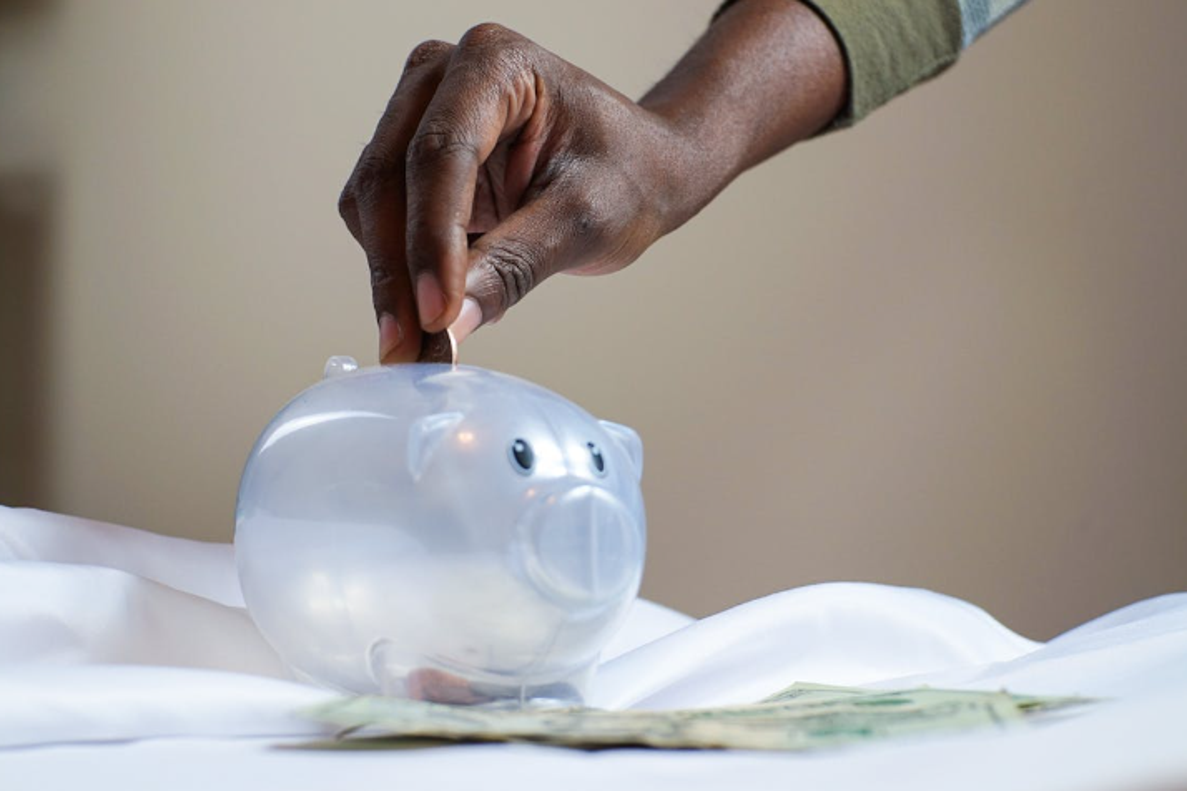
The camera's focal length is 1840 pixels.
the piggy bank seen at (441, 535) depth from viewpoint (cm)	51.2
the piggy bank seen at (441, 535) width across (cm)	9.5
